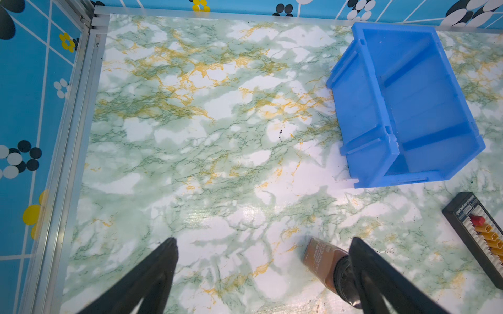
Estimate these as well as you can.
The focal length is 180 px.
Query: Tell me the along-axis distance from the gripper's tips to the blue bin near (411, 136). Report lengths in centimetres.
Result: 25.2 cm from the fingertips.
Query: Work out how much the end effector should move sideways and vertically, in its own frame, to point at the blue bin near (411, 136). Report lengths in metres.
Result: It's 0.298 m to the right and 0.051 m down in the gripper's frame.
